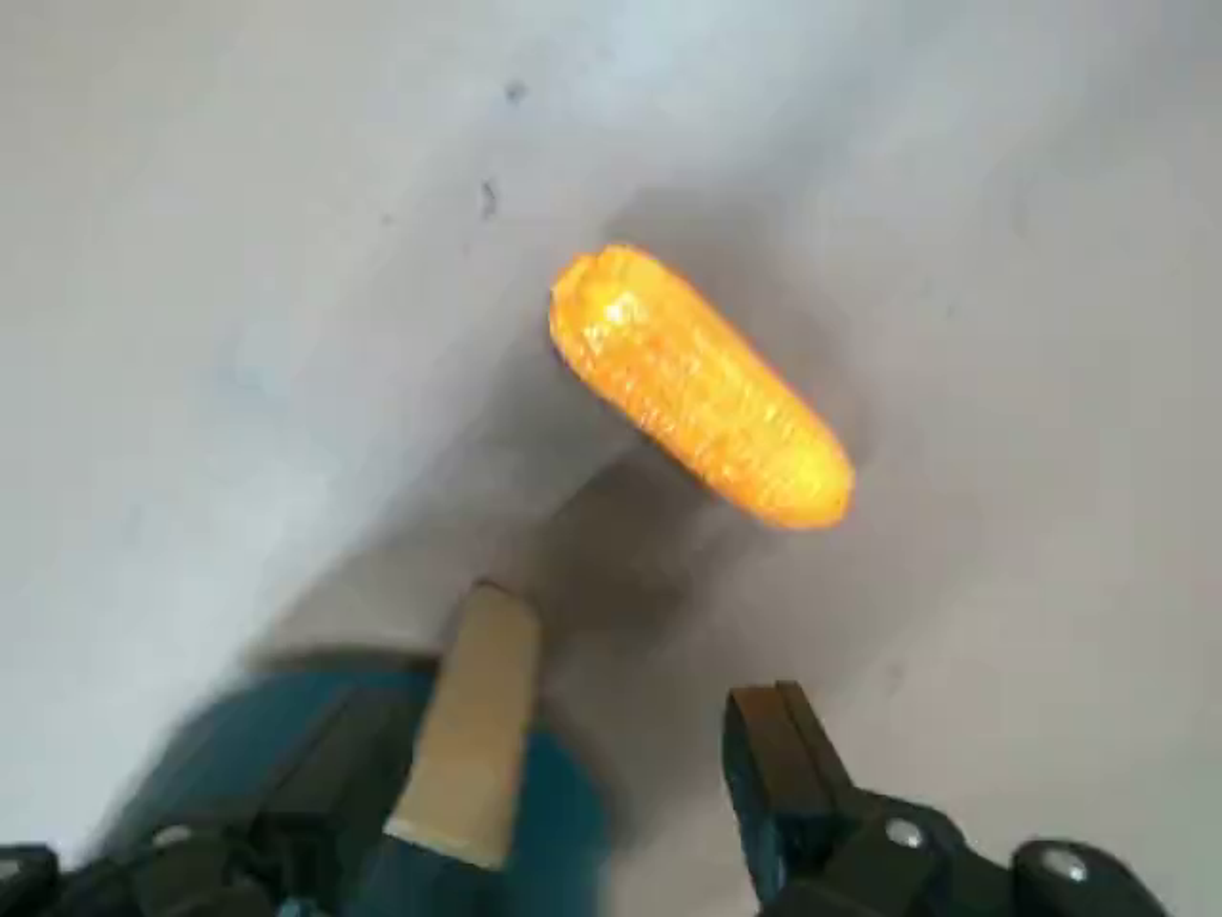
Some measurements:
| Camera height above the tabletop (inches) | 10.6 |
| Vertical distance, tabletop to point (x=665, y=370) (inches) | 1.7 |
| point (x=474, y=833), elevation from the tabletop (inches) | 4.6 |
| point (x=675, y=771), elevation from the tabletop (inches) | 0.0 |
